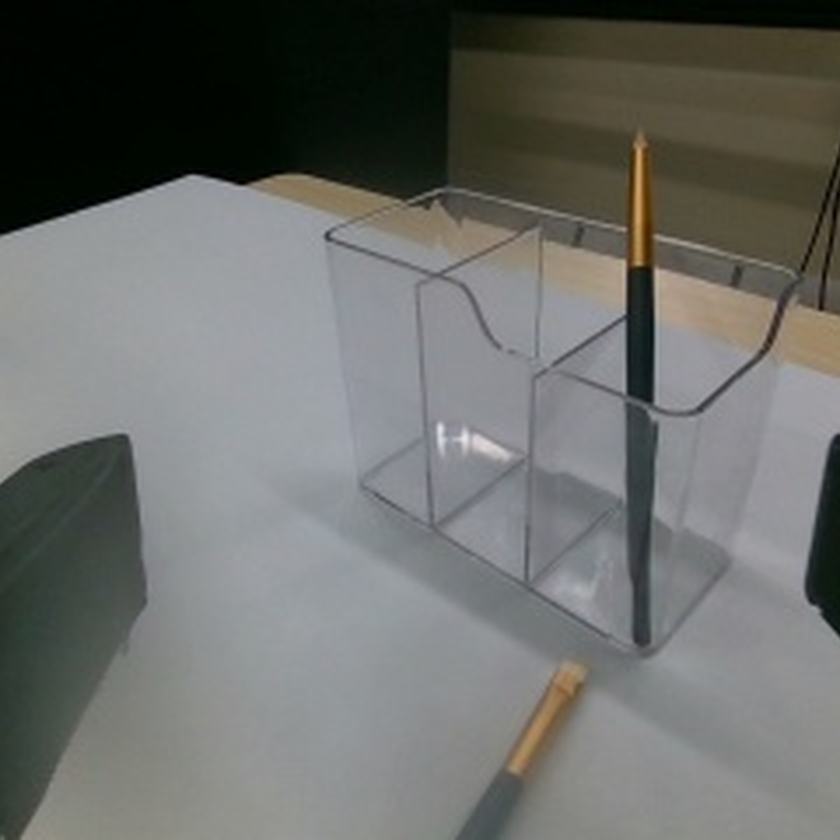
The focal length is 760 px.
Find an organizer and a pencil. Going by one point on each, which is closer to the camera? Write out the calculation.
Organizer: at (463, 439), depth ≈ 23.0 cm
Pencil: at (495, 803), depth ≈ 18.2 cm
Comparison: 18.2 < 23.0
Closer: pencil
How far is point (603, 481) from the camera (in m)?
0.20
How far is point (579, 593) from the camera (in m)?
0.22
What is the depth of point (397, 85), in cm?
133.1
